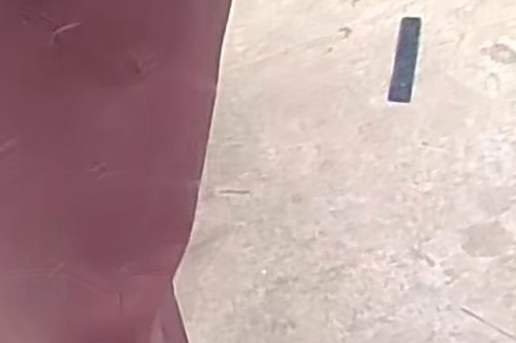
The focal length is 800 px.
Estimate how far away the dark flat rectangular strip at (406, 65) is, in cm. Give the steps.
Endpoints: (413, 16), (398, 103)
True size ~ 10.4 cm
Apparent size = sqrt((413 - 398)**2 + (103 - 16)**2) = 88 px
Distance from the camera = focal length * true size / apparent size = 800 * 10.4 / 88 = 94.5 cm
